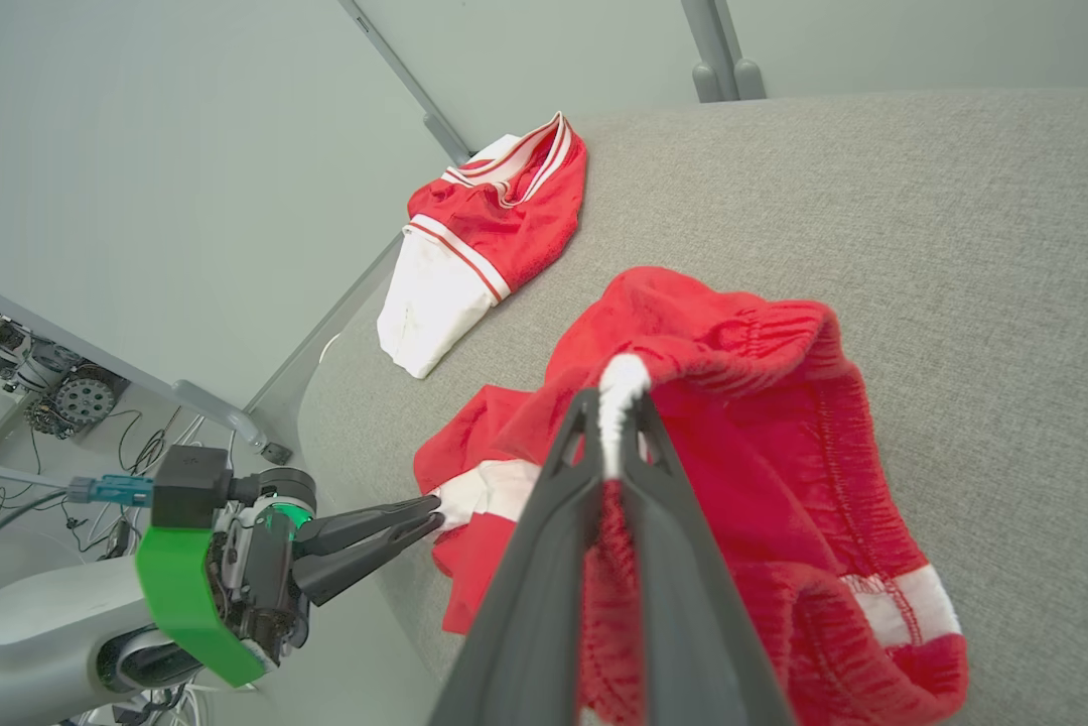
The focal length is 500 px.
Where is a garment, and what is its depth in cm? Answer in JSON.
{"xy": [489, 228], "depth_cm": 37.5}
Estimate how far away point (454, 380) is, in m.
0.337
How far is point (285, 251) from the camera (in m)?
1.023
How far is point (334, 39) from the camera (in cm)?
96.6
